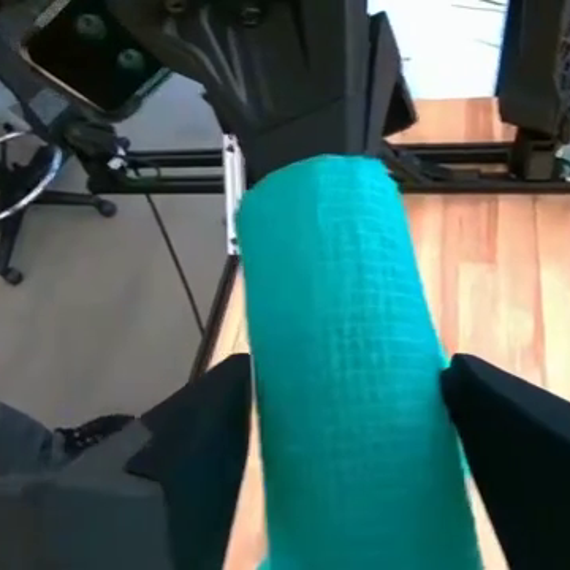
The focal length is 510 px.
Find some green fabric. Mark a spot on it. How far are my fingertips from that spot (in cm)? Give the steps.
Where the fingertips would meet: pixel (358, 373), depth: about 10.9 cm
Green fabric: pixel (364, 475), depth: about 8.6 cm
Ahead = object depth - fingertip depth = 8.6 - 10.9 = -2.3 cm
Right of the fingertips: about -0.1 cm
Down from the fingertips: about 1.3 cm
Straight-line distance = sqrt(ahead^2 + right^2 + down^2) = sqrt((-2.3)^2 + (-0.1)^2 + 1.3^2) = 2.6 cm
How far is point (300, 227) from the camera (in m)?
0.10
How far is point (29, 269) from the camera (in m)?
1.81
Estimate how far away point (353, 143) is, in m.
0.10
